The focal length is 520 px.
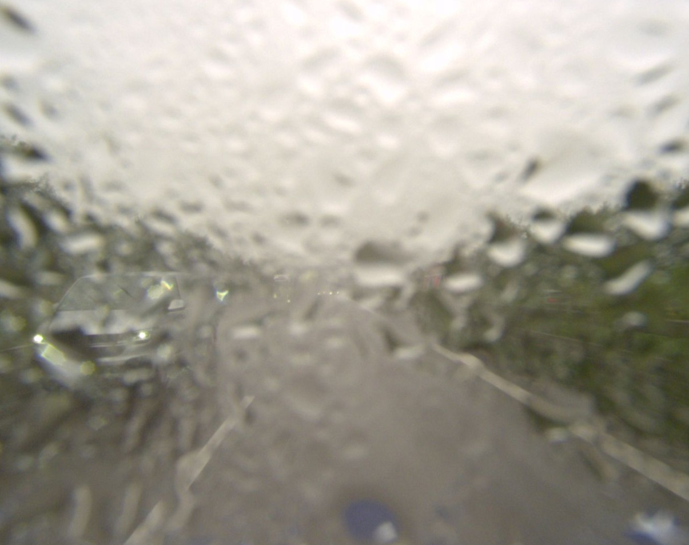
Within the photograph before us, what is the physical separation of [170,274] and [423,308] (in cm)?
4268

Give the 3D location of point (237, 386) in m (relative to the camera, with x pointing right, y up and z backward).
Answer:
(-1.87, -1.99, -8.85)

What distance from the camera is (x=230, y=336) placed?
538 inches

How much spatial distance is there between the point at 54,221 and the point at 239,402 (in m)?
33.1

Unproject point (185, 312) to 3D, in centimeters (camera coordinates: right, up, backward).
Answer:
(-275, -70, -882)

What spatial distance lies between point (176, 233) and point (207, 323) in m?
55.2

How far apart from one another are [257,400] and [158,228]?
58.3m

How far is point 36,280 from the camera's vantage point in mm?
32307

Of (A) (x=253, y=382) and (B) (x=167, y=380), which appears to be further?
(A) (x=253, y=382)

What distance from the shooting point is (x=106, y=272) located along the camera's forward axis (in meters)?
41.4

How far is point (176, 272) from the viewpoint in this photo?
65438 mm

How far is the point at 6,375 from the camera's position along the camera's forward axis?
10863 mm

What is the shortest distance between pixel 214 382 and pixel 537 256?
73.9 meters

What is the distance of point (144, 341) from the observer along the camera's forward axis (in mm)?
7664

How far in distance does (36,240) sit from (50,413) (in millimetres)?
32632

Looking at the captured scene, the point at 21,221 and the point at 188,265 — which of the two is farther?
the point at 188,265

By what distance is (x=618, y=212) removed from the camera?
5877 cm

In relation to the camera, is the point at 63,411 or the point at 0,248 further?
the point at 0,248

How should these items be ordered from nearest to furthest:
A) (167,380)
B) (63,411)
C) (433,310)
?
(63,411) → (167,380) → (433,310)

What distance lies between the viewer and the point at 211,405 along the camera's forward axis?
7.47 metres

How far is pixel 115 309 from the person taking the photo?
7.71 metres

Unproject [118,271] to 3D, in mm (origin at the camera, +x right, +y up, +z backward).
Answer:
(-21289, 9, -48183)

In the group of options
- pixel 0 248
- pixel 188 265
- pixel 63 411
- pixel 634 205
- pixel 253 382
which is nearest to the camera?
pixel 63 411
